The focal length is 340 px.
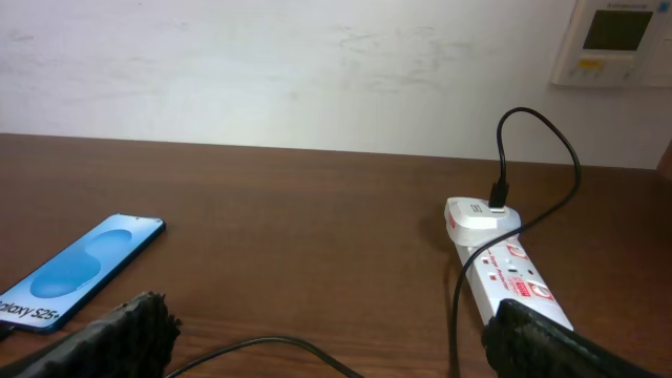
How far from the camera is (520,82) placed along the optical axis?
55.9 cm

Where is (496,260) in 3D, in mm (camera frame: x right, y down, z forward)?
(161, 72, 334)

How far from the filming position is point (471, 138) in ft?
2.001

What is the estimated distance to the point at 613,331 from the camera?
300 mm

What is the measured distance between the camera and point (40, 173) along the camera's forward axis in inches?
20.18

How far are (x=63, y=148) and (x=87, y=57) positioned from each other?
165 millimetres

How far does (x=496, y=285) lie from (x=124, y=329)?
306mm

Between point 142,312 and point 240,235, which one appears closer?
point 142,312

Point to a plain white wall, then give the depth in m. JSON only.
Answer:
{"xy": [263, 63], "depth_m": 0.565}

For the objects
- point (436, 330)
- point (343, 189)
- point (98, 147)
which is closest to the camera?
point (436, 330)

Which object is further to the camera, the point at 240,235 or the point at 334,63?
the point at 334,63

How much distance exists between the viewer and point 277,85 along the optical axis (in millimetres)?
582

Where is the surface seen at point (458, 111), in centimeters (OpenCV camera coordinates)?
(21.7, -13.1, 58.8)

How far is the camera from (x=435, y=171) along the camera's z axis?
57.4 cm

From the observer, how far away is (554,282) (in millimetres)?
350

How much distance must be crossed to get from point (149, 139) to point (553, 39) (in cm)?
71.2

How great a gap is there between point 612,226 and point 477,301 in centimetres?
28.0

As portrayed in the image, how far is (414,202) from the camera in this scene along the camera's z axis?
48.3cm
